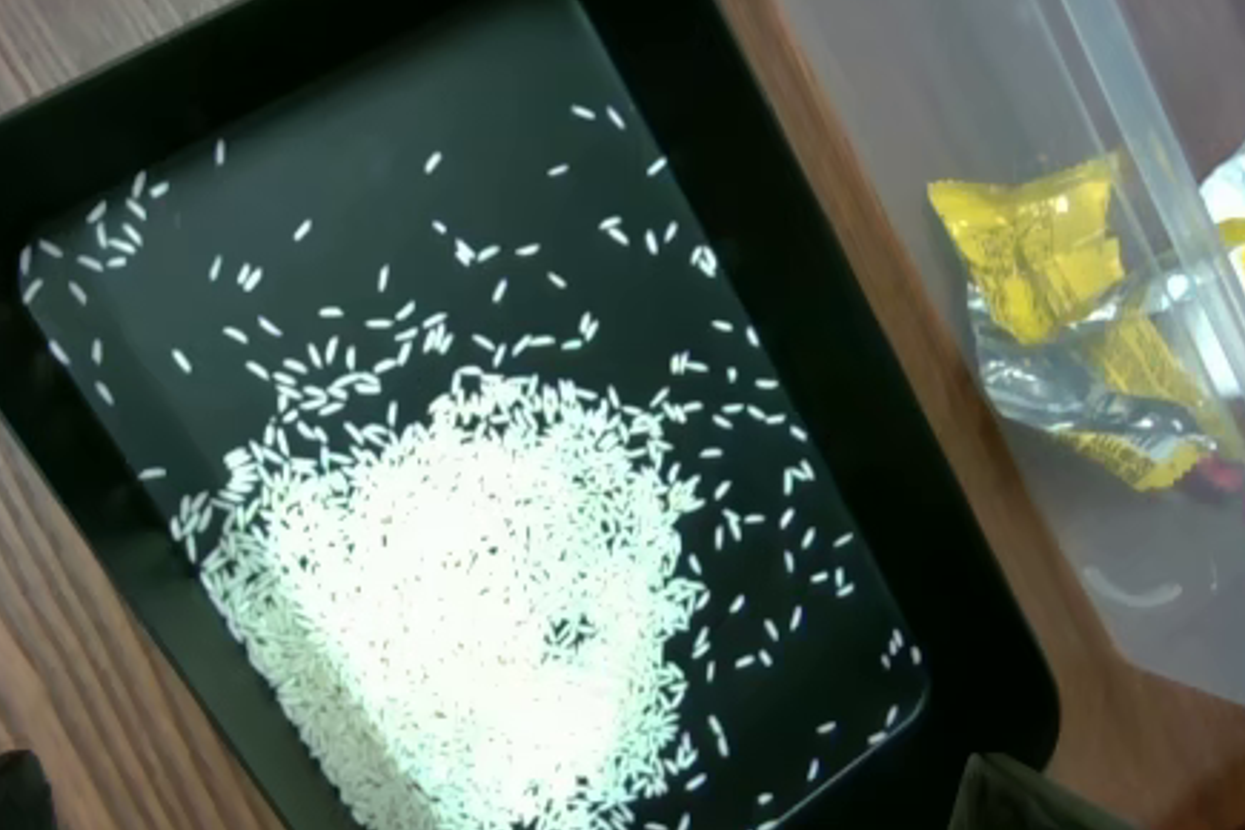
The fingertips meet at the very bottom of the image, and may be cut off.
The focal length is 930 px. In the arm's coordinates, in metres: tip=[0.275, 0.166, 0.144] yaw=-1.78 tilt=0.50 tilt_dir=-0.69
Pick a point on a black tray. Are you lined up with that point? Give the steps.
Black tray: at (284, 78)
Spot straight below the gripper: (365, 591)
Error right in the picture: about -0.021 m
Error up in the picture: about 0.128 m
Picture right, in the arm's axes = (cos(yaw), sin(yaw)) = (cos(-1.78), sin(-1.78)) = (-0.208, -0.978)
Picture up, in the arm's axes = (-sin(yaw), cos(yaw)) = (0.978, -0.208)
Move = error right * picture right + error up * picture up = -0.021 * (-0.208, -0.978) + 0.128 * (0.978, -0.208) = (0.130, -0.006) m
New position = tip + move = (0.275, 0.166) + (0.130, -0.006) = (0.405, 0.160) m
Distance to move = sqrt(0.130^2 + (-0.006)^2) = 0.130 m
Lined up (within 0.02 m)? 0.130 >= 0.02, so no
